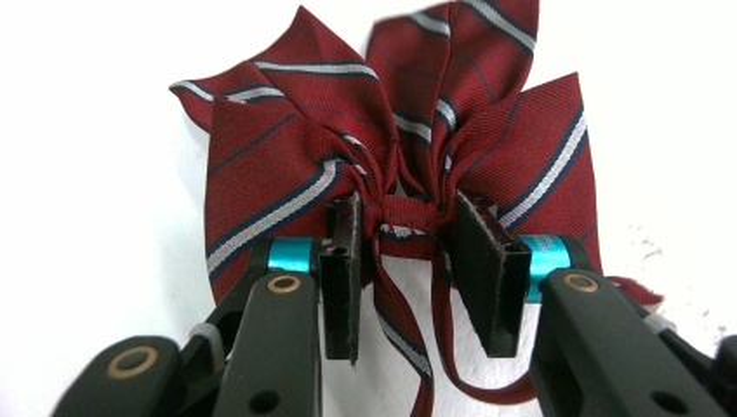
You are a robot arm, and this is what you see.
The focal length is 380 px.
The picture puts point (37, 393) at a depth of 12.1 cm.
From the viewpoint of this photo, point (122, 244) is 13.2 cm away.
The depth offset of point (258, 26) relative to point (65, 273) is 2.6 cm.
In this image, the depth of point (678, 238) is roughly 13.7 cm.
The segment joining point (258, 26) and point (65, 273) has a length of 11.7 cm.
